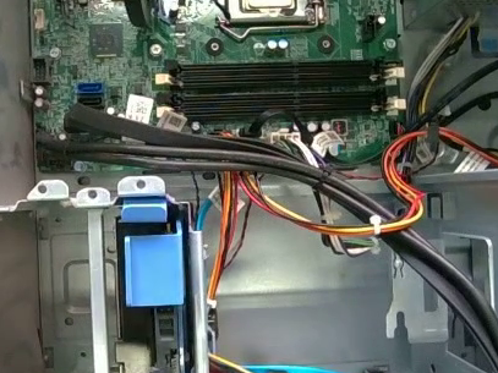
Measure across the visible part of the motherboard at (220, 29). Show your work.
Physical span ~ 24.7 cm
Edge pixels: (32, 29), (398, 29)
Span in pixels = 398 - 32 = 366 px
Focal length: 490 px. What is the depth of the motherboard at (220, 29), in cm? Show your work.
Depth = focal length * physical span / span in pixels = 490 * 24.7 / 366 = 33.1 cm
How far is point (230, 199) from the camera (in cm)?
26.6
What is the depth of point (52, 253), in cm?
33.2
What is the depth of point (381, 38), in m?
0.329
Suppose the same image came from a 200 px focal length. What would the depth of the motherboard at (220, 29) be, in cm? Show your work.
Depth = focal length * physical span / span in pixels = 200 * 24.7 / 366 = 13.5 cm
